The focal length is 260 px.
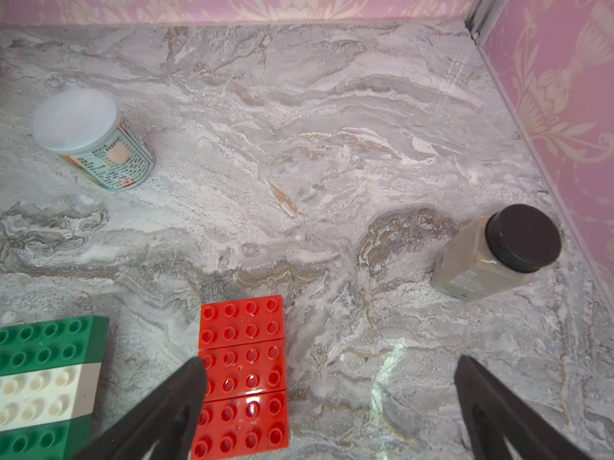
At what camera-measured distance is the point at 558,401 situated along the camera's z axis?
0.211 meters

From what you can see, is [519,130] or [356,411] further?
[519,130]

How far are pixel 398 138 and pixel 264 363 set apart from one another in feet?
0.929

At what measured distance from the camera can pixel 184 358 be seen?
0.237 metres

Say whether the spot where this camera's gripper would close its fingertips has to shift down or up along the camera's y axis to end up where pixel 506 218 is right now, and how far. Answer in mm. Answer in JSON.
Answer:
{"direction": "up", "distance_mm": 56}

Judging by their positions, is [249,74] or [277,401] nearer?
[277,401]

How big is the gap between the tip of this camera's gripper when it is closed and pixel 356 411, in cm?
15.5

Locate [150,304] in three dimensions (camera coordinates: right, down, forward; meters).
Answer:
(-0.144, 0.064, 0.255)

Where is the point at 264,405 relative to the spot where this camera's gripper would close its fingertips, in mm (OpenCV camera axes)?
(-38, 66, 92)

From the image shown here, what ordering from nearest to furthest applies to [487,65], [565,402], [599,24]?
[565,402], [599,24], [487,65]

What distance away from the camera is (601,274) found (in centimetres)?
29.5

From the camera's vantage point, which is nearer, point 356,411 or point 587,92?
point 356,411

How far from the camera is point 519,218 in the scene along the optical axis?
6.35 inches

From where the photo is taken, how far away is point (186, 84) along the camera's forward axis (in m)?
0.366

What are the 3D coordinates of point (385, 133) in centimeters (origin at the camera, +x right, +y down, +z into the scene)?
(10.4, -11.8, 32.8)

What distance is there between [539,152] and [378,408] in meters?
0.415

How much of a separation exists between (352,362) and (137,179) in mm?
286

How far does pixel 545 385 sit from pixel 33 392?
400mm

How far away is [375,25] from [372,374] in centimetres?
47.8

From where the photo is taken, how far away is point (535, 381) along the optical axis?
8.56 inches

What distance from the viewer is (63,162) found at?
319mm

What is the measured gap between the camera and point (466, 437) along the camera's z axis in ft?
0.672

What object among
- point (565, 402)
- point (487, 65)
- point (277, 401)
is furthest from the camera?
point (487, 65)

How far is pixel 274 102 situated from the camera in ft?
1.154

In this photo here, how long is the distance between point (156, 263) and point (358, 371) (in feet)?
0.708

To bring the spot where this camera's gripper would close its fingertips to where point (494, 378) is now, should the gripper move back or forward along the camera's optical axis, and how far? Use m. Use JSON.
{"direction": "back", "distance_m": 0.022}

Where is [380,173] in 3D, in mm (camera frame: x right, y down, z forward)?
(90, -64, 305)
